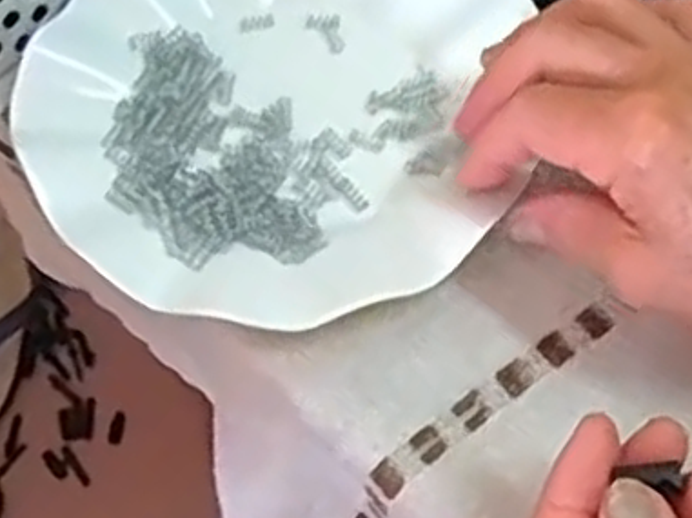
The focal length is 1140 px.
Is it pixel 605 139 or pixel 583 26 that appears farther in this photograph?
pixel 583 26

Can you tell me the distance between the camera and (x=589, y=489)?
305mm

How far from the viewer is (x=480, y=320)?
15.17 inches

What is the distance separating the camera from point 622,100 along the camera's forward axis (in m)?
0.312

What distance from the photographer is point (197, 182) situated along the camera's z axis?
1.331ft

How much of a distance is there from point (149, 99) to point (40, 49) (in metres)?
0.043

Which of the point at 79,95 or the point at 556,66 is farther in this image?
the point at 79,95

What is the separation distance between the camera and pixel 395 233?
38.9cm

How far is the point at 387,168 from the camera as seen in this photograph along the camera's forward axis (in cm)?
41.1

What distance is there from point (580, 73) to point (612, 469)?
118 millimetres

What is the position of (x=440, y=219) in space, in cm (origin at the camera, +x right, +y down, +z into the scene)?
(3.2, -1.4, 38.5)

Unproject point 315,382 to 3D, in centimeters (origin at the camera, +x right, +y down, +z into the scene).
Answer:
(-1.0, 4.1, 37.9)

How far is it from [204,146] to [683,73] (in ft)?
0.582

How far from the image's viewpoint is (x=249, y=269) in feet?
1.264

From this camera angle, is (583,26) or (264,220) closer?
(583,26)

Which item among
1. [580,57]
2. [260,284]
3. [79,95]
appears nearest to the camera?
[580,57]

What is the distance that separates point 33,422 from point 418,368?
1.933ft

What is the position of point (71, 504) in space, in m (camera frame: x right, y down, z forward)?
(-0.212, 0.190, 0.892)

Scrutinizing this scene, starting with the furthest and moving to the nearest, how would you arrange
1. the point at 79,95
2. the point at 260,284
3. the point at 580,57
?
the point at 79,95 → the point at 260,284 → the point at 580,57

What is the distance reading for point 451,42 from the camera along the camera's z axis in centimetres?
42.5

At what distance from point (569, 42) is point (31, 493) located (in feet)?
2.199

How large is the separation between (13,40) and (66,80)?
0.029m

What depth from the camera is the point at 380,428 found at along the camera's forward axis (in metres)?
0.370
